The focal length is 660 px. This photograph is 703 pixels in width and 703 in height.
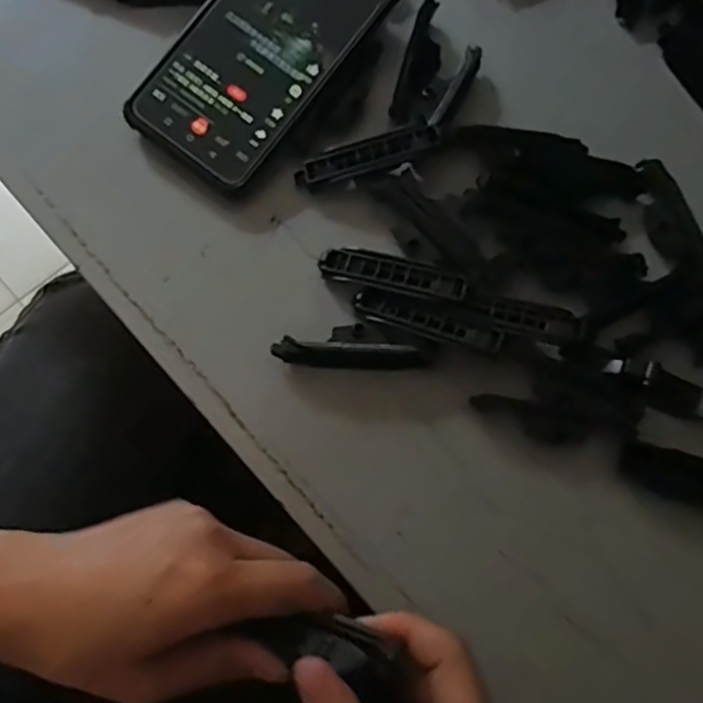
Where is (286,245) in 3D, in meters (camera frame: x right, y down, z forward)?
(-0.035, -0.057, 0.353)

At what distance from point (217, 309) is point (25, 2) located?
0.728ft

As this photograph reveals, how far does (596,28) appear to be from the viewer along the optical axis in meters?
0.41

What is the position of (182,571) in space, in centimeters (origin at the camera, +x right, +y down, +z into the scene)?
(-6.3, 8.2, 24.3)

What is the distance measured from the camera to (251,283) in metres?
0.34

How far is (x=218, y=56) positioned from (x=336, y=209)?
104 millimetres

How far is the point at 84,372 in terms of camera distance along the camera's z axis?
1.405ft

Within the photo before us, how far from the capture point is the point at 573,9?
1.349 ft

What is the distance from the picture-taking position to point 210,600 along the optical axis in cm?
24.2

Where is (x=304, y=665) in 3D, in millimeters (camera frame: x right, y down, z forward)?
(-18, 117, 246)

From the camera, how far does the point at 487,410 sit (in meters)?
0.33

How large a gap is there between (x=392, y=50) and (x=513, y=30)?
78mm

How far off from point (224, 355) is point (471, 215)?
0.15 m

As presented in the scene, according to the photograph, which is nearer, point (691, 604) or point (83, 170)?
point (691, 604)

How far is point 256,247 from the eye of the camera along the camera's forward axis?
352 millimetres

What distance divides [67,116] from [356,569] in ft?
0.94

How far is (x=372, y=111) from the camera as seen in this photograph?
0.37 metres

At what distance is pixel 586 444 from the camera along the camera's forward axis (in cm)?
33.2

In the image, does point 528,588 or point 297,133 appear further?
point 297,133

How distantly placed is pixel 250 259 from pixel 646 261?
0.21m
